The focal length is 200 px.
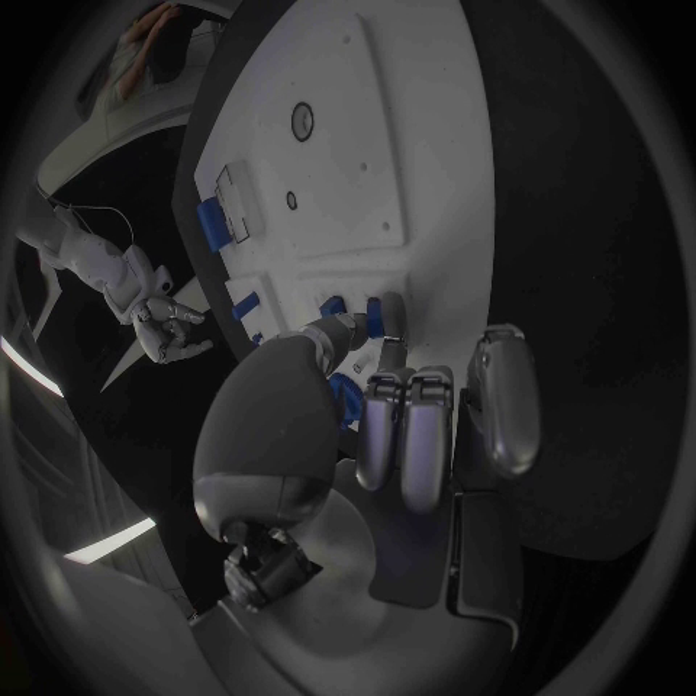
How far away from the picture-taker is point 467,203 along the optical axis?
0.084 m

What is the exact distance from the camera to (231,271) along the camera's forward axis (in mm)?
308

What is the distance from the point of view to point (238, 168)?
154 mm

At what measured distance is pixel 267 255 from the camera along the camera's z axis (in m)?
0.214

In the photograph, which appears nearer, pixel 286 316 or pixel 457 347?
pixel 457 347

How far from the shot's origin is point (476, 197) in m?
0.079

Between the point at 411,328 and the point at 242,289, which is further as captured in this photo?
the point at 242,289

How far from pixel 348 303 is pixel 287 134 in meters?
0.120

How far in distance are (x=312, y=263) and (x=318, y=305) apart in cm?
3.3

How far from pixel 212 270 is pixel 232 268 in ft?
0.577

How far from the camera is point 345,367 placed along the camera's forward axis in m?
0.228

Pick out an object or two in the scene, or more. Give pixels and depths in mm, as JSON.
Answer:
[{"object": "small blue peg", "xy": [376, 315], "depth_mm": 137}]

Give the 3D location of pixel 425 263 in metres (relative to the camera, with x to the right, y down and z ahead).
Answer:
(0.046, -0.043, 0.116)

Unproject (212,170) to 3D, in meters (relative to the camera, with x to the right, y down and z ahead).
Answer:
(-0.199, -0.204, 0.197)

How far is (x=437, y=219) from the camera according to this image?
0.098 meters

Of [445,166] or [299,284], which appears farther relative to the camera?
[299,284]

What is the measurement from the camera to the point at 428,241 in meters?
0.108

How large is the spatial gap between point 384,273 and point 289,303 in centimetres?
14.6
